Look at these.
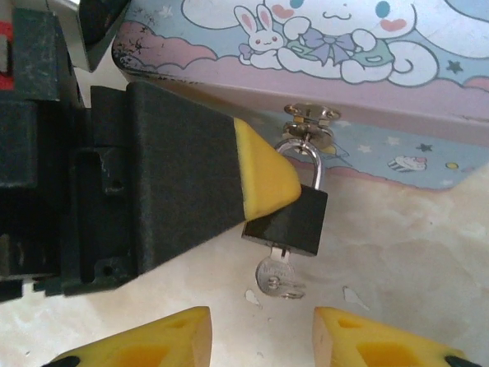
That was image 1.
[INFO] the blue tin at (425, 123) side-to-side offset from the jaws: 0.060 m right
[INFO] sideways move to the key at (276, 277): 0.006 m right
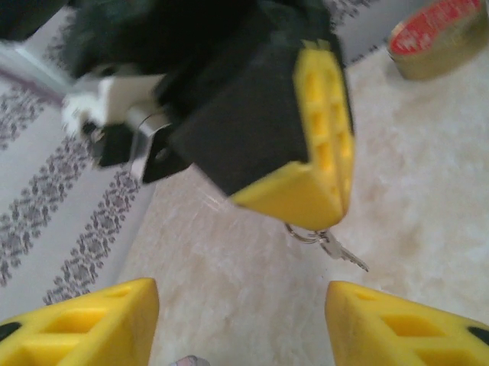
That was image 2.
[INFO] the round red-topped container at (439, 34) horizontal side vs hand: right
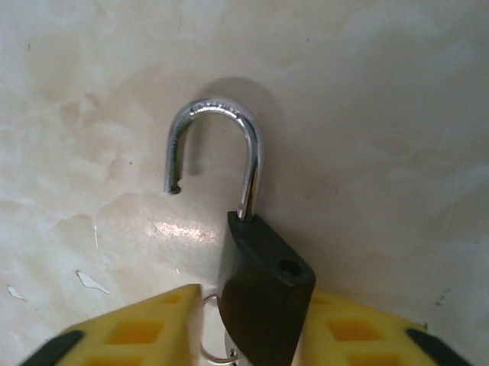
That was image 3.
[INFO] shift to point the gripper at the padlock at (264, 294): 0.004 m right, 0.020 m up
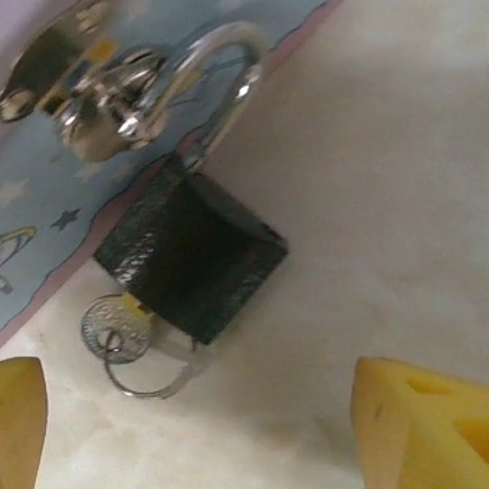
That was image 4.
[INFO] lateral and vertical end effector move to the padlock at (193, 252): 0.001 m left, 0.010 m up
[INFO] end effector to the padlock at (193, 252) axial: 0.025 m
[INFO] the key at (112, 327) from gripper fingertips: 0.047 m
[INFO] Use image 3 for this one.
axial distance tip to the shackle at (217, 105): 0.011 m
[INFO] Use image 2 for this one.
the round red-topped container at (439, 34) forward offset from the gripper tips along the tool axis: 0.297 m
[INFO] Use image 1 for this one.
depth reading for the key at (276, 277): 0.134 m
